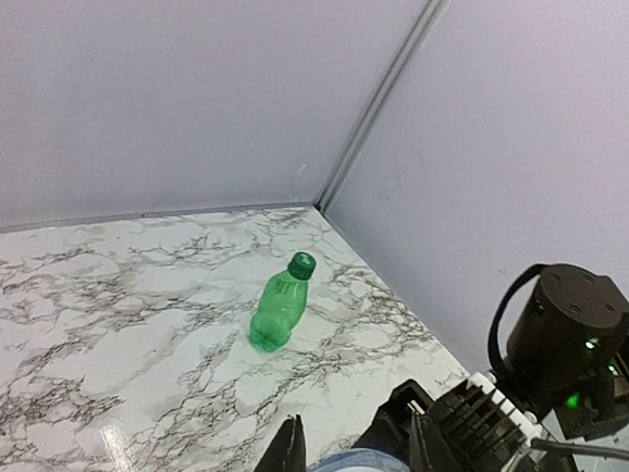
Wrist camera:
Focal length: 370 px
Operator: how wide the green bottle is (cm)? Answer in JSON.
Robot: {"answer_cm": 5.6}
